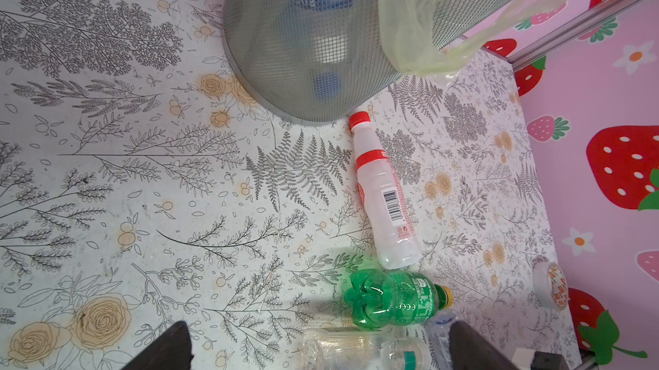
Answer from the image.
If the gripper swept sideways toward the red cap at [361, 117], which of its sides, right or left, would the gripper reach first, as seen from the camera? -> Left.
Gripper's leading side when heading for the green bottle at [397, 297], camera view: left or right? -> Right.
